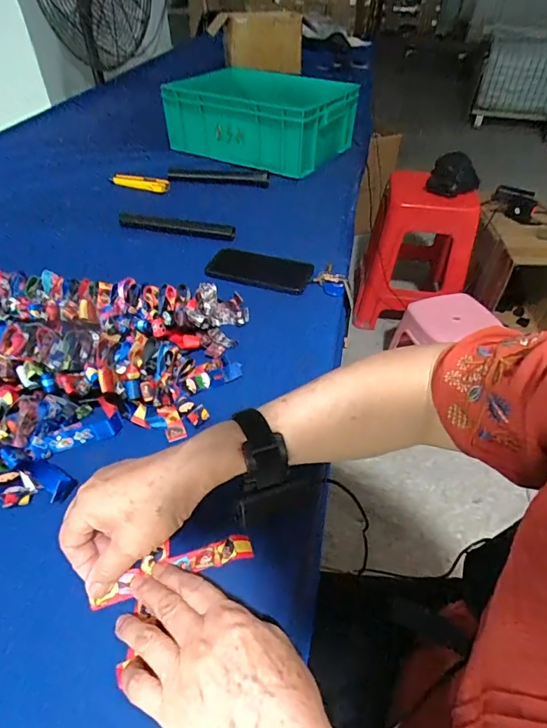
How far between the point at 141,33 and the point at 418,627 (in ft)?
6.759

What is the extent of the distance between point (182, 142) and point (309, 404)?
0.941 meters

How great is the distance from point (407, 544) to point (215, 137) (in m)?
1.110

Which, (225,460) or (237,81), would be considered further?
(237,81)

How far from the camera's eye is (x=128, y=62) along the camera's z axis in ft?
5.482

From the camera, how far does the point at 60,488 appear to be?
1.275 ft

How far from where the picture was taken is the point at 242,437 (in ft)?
1.110

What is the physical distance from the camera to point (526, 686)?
0.213 metres

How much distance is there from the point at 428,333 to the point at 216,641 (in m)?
1.242

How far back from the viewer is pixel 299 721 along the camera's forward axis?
0.252m

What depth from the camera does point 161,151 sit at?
1061 millimetres

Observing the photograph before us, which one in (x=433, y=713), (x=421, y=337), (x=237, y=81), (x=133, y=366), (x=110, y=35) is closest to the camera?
(x=433, y=713)

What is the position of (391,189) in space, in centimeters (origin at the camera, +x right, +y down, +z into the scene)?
(40.1, -59.4, 144.9)

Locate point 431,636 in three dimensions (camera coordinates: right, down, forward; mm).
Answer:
(138, 239, 372)

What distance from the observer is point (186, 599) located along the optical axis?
0.314 m

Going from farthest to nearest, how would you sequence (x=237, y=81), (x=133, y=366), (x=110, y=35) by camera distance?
(x=110, y=35) > (x=237, y=81) > (x=133, y=366)

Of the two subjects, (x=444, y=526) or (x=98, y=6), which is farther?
(x=98, y=6)

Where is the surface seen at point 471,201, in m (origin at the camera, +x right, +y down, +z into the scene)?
(0.669, -0.548, 1.435)

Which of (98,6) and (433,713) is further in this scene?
(98,6)

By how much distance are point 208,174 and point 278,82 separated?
0.336 meters

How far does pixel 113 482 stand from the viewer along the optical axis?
12.83 inches

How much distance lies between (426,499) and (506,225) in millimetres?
967

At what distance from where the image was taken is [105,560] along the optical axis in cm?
32.5
